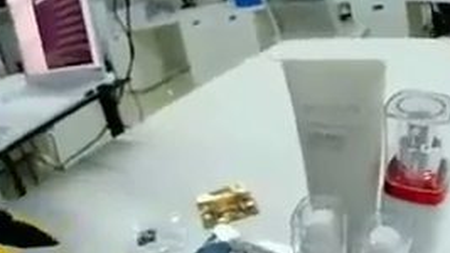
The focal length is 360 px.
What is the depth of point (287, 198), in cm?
39.7
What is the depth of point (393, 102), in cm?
16.5
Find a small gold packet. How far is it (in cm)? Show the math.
Position in the image: (228, 203)
Edges: (199, 213), (252, 196)
Apparent size = √((252 - 199)² + (213 - 196)²) = 56 px
Actual size ≈ 6.6 cm
Depth = focal length × actual size / apparent size = 360 × 6.6 / 56 = 42.4 cm
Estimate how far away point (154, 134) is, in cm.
68.7
